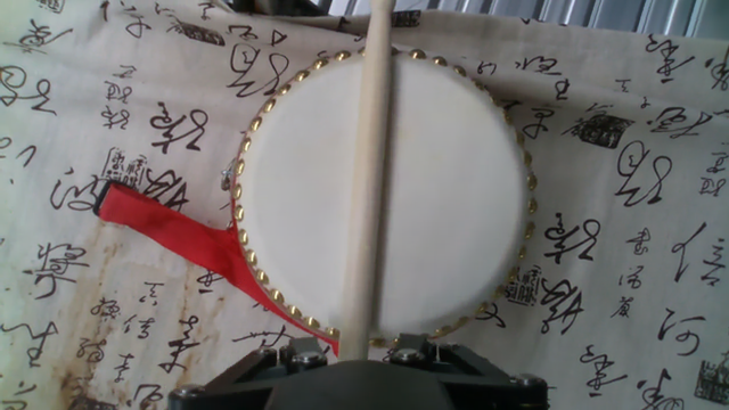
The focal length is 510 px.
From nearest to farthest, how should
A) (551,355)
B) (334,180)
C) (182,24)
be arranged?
(334,180)
(182,24)
(551,355)

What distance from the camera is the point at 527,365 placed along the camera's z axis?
38.5 cm

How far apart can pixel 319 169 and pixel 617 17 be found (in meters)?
0.289

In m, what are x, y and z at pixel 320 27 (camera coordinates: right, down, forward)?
(-0.032, -0.116, 0.348)

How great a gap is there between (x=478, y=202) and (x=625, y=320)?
0.203 metres

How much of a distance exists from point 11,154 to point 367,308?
0.953ft

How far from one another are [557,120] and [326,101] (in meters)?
0.202

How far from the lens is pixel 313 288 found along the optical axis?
26.6 cm

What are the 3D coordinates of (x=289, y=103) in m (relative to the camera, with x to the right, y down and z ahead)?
(-0.041, -0.051, 0.271)

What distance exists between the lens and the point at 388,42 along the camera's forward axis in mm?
265

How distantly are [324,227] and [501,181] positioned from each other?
0.097m

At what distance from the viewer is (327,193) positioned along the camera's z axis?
266 millimetres

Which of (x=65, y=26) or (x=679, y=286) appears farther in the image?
(x=679, y=286)

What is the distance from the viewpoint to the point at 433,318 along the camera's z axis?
26.9cm

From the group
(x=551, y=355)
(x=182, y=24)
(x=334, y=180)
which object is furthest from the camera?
(x=551, y=355)

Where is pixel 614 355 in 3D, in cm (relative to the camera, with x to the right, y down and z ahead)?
(18.6, 11.7, 39.0)

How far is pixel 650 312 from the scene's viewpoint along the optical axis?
0.394 metres

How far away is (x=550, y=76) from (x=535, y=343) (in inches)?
7.63

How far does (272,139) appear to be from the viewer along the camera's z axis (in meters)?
0.270

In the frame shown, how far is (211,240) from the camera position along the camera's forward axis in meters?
0.366

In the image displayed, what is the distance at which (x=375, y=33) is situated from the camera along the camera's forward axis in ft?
0.862

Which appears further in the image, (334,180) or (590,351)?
(590,351)

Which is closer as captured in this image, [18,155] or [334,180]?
[334,180]
